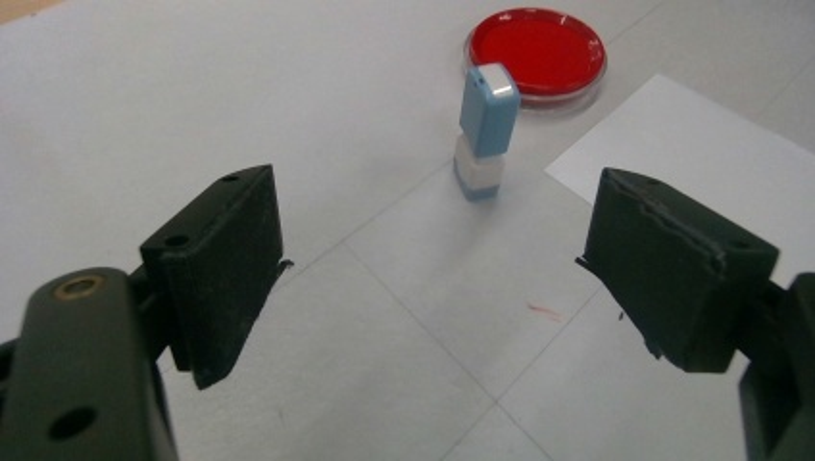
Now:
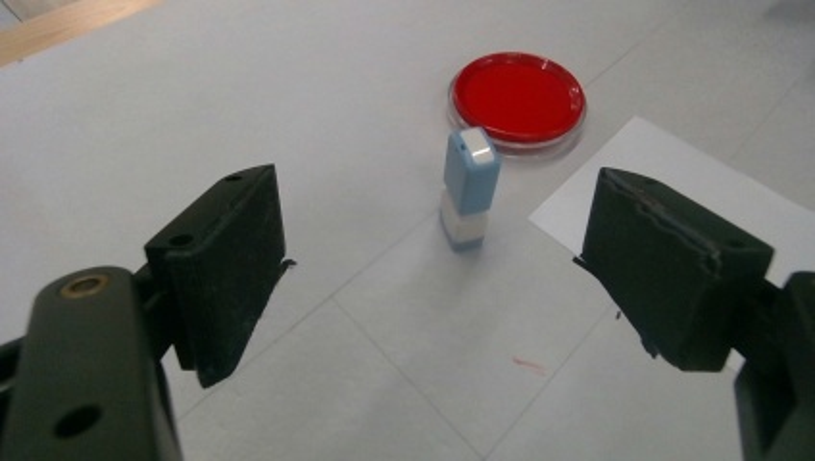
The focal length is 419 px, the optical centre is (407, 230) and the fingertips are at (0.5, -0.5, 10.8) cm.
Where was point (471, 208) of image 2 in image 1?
[488, 150]
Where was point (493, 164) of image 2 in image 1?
[513, 98]
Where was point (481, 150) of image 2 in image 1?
[501, 89]
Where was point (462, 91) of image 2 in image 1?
[478, 45]
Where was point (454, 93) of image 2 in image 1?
[470, 47]
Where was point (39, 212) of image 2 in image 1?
[52, 157]
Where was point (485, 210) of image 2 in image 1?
[502, 153]
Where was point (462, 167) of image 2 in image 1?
[480, 102]
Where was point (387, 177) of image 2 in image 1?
[400, 129]
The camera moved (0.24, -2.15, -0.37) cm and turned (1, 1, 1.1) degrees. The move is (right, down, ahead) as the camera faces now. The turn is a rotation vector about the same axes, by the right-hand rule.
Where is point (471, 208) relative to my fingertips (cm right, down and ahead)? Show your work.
In image 1: (488, 150)
Lens distortion: small
With the camera's turn undone = (488, 150) rotated by (-1, -1, -1.1) degrees = (479, 156)
Parallax in y = 156 - 208 = -52 px
Pixels from centre = 156 - 230 = -74 px
Depth = (focal length · move down - pixels from centre · move ahead) / parallax = (419 · (-2.15) - (-74) · (-0.37)) / (-52) = (-900.85 - 27.38) / (-52) = -928.23 / (-52) = 17.9 cm
Right of the camera = (x - centre x) · depth / focal length = (471 - 407) · 17.9 / 419 = 2.7 cm
Down from the camera = (y - centre y) · depth / focal length = (208 - 230) · 17.9 / 419 = -0.9 cm
From the fingertips = (right, down, depth) - fingertips = (2.7, -0.9, 17.9) - (0.5, -0.5, 10.8) = (2.2, -0.4, 7.1) cm
Between the fingers? no
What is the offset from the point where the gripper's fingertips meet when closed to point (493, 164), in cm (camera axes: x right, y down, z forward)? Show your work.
In image 1: (513, 98)
Lens distortion: small
With the camera's turn undone = (513, 98) rotated by (-1, -1, -1.1) degrees = (502, 105)
Parallax in y = 105 - 164 = -59 px
Pixels from centre = 105 - 230 = -125 px
Depth = (focal length · move down - pixels from centre · move ahead) / parallax = (419 · (-2.15) - (-125) · (-0.37)) / (-59) = (-900.85 - 46.25) / (-59) = -947.1 / (-59) = 16.1 cm
Right of the camera = (x - centre x) · depth / focal length = (493 - 407) · 16.1 / 419 = 3.3 cm
Down from the camera = (y - centre y) · depth / focal length = (164 - 230) · 16.1 / 419 = -2.5 cm
From the fingertips = (right, down, depth) - fingertips = (3.3, -2.5, 16.1) - (0.5, -0.5, 10.8) = (2.8, -2.0, 5.3) cm
Between the fingers? no
